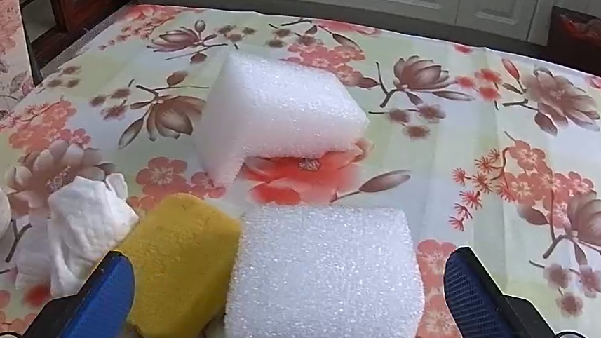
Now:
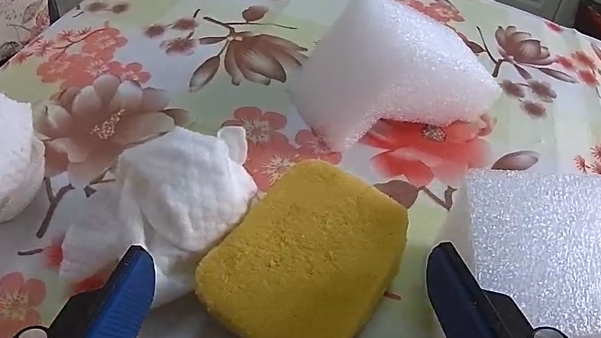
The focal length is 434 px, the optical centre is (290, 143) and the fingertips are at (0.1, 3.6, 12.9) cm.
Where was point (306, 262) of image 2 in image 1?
[160, 264]
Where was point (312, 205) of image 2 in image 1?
[171, 225]
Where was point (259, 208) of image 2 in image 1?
[137, 229]
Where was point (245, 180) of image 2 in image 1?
[123, 210]
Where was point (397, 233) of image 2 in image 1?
[232, 245]
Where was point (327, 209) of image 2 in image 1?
[181, 227]
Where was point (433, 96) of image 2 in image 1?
[294, 135]
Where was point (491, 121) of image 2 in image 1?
[368, 148]
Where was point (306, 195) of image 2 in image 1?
[168, 219]
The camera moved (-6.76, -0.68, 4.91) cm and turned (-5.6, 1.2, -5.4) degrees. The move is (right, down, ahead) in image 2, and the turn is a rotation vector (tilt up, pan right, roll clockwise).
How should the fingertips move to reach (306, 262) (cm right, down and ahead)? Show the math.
In image 1: (160, 264)
Lens distortion: small
Without the rotation = (160, 264) rotated by (5.6, -1.2, 5.4) degrees = (144, 207)
Parallax in x = 144 - 306 = -162 px
Pixels from centre = 144 - 290 = -146 px
Depth = (focal length × move right - pixels from centre × move ahead) / parallax = (434 × (-6.76) - (-146) × 4.91) / (-162) = (-2933.84 - (-716.86)) / (-162) = -2216.98 / (-162) = 13.7 cm
Right of the camera = (x - centre x) × depth / focal length = (306 - 290) × 13.7 / 434 = 0.5 cm
Down from the camera = (y - centre y) × depth / focal length = (262 - 143) × 13.7 / 434 = 3.8 cm
Offset = (right, down, depth) - fingertips = (0.5, 3.8, 13.7) - (0.1, 3.6, 12.9) = (0.4, 0.2, 0.8) cm
Would closing now pinch that exact spot? maybe
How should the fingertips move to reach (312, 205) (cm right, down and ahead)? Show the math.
In image 1: (171, 225)
Lens distortion: small
Without the rotation = (171, 225) rotated by (5.6, -1.2, 5.4) degrees = (158, 170)
Parallax in x = 158 - 312 = -154 px
Pixels from centre = 158 - 290 = -132 px
Depth = (focal length × move right - pixels from centre × move ahead) / parallax = (434 × (-6.76) - (-132) × 4.91) / (-154) = (-2933.84 - (-648.12)) / (-154) = -2285.72 / (-154) = 14.8 cm
Right of the camera = (x - centre x) × depth / focal length = (312 - 290) × 14.8 / 434 = 0.8 cm
Down from the camera = (y - centre y) × depth / focal length = (205 - 143) × 14.8 / 434 = 2.1 cm
Offset = (right, down, depth) - fingertips = (0.8, 2.1, 14.8) - (0.1, 3.6, 12.9) = (0.7, -1.5, 1.9) cm
Would closing now pinch that exact spot? no
